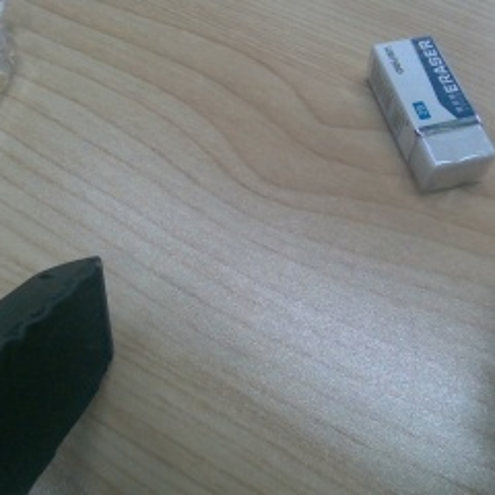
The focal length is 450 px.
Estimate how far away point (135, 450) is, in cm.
8.9
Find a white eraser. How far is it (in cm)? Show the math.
Location: (432, 97)
Edges: (395, 41), (464, 185)
Span in pixels = sqrt((464 - 395)**2 + (185 - 41)**2) = 160 px
Actual span ~ 4.4 cm
Depth = focal length * actual span / span in pixels = 450 * 4.4 / 160 = 12.4 cm
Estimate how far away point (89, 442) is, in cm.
8.9
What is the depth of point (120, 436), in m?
0.090
